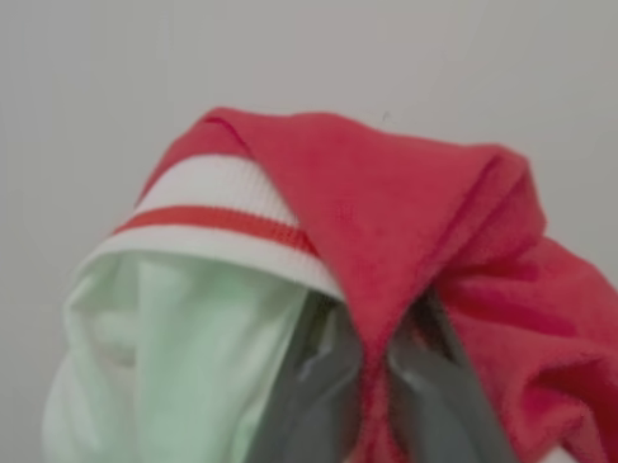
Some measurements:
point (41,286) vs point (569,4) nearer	point (569,4)
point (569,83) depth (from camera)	16.2 in
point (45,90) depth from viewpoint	17.9 in
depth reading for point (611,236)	17.8 in
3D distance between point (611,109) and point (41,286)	17.6 in
